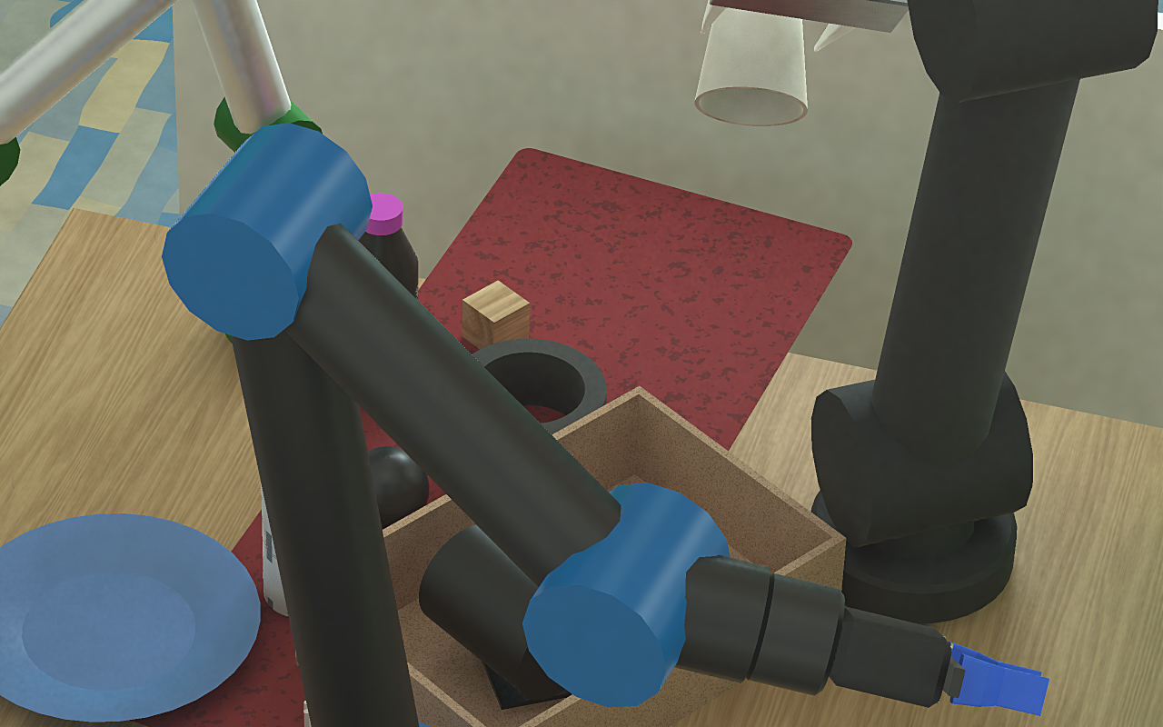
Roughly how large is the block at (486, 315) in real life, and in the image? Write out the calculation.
Real size ~ 4.8 cm
Opposite edges: (463, 321), (528, 306)
Size in the image = sqrt((528 - 463)**2 + (321 - 306)**2) = 67 px
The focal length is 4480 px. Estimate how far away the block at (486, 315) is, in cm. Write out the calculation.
Depth = focal length * real size / size in the image = 4480 * 4.8 / 67 = 321.0 cm
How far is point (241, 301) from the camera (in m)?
2.417
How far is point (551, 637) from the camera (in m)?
2.369
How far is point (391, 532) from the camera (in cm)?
291.0
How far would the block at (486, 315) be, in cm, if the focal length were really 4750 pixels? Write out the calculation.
Depth = focal length * real size / size in the image = 4750 * 4.8 / 67 = 340.3 cm
